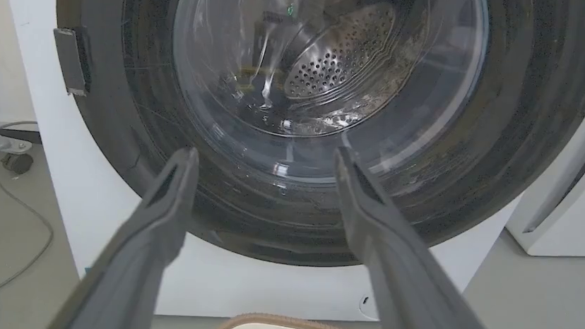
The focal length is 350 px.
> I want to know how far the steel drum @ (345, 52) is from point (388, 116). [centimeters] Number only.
9.4
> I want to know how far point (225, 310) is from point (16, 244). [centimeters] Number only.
47.2
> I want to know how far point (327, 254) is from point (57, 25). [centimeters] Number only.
37.4
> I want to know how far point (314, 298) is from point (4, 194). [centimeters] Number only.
76.8
